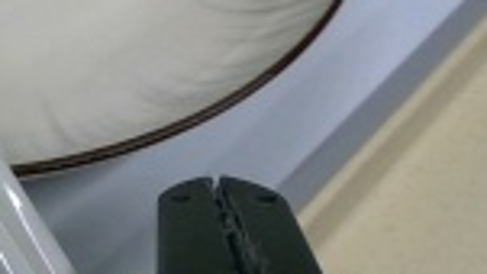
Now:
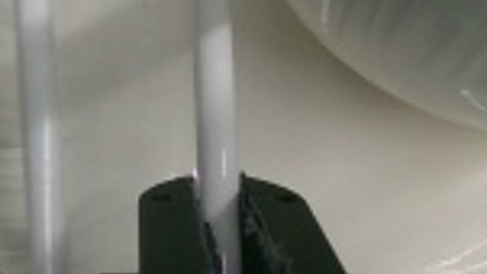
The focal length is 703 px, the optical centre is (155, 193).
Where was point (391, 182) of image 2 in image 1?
out of view
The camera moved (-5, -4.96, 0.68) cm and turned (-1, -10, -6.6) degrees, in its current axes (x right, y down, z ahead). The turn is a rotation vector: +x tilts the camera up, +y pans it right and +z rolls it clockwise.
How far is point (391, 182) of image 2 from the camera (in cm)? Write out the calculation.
In image 1: out of view, so can't triangulate
Depth by eye: about 14.8 cm
